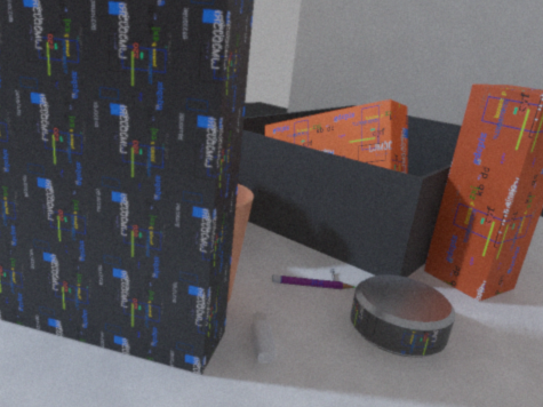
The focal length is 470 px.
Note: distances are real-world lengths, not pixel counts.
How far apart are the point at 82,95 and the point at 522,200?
1.349 feet

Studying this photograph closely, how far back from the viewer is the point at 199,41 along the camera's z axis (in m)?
0.26

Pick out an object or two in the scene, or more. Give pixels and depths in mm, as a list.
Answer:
- pen (310, 282): 481 mm
- box (497, 185): 468 mm
- can (401, 316): 388 mm

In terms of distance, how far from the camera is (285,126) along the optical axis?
2.068ft

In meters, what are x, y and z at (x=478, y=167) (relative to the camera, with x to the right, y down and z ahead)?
(0.206, -0.036, 0.482)

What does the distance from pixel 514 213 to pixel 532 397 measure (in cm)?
17.7

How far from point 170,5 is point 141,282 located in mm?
185

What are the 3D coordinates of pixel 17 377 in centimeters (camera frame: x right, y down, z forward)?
(-17.9, 12.3, 31.5)

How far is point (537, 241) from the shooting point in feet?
2.23

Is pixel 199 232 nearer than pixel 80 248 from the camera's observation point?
Yes

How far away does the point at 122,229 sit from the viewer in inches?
12.42

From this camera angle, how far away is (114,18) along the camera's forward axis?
27.0 cm

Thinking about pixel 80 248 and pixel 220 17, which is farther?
pixel 80 248

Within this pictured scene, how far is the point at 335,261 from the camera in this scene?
548mm

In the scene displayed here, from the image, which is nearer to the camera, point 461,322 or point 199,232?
point 199,232

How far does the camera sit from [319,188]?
21.54 inches

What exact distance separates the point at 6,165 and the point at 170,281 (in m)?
0.14

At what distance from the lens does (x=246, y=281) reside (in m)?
0.48
